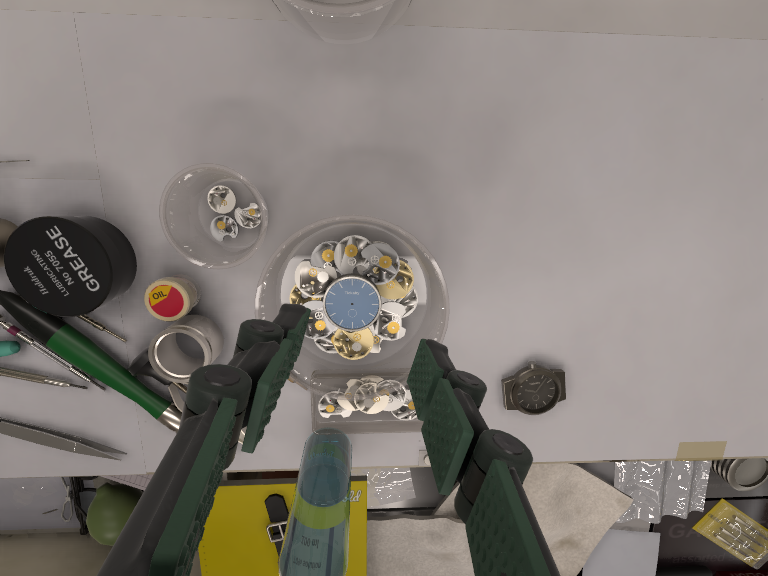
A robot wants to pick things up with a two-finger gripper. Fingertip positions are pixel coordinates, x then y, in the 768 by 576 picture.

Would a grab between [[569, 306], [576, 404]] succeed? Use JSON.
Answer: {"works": false, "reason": "misses"}

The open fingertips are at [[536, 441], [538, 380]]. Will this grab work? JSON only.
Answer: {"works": false, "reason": "finger_hits_object"}

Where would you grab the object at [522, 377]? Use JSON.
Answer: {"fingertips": [[533, 416], [534, 352]]}

